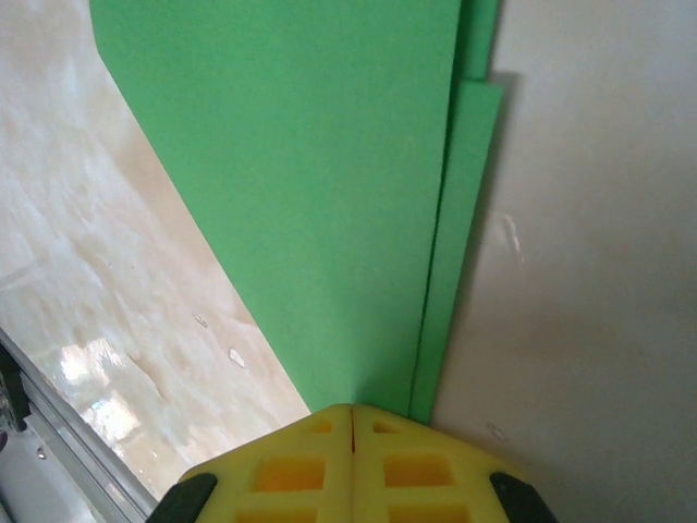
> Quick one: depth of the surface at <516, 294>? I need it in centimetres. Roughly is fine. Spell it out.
Six centimetres
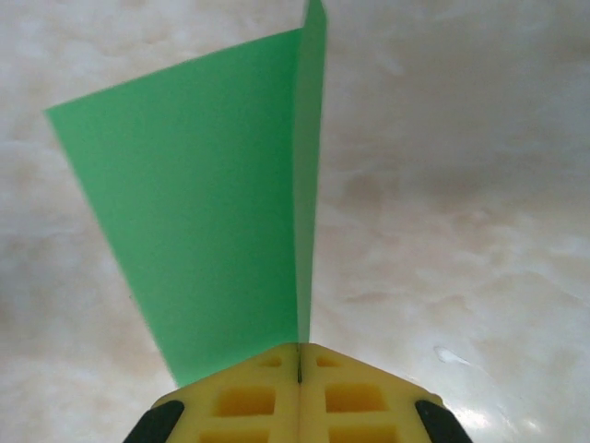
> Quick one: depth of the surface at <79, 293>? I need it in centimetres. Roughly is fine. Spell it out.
Twenty-five centimetres
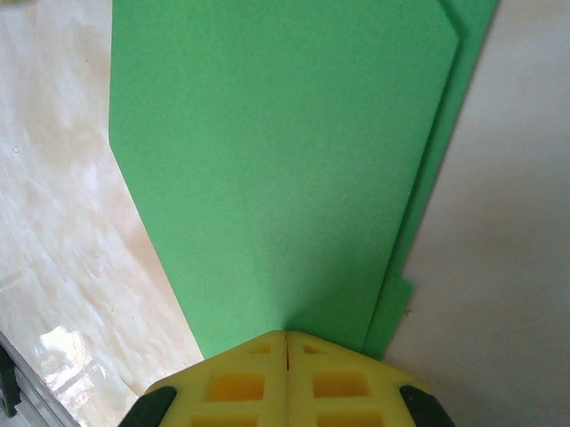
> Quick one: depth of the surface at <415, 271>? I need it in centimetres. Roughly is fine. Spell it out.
Seven centimetres
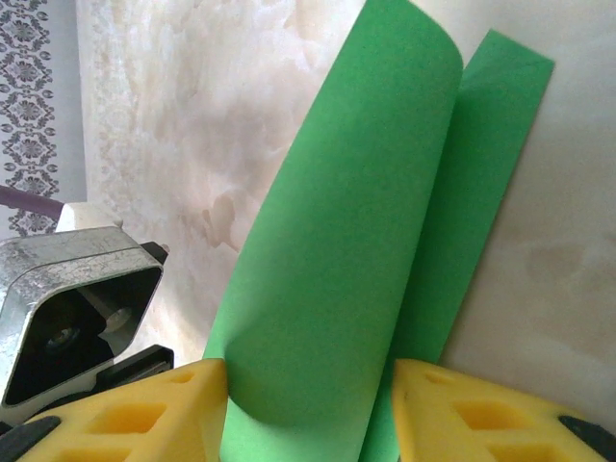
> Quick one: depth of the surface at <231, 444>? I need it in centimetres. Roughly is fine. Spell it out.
Nine centimetres
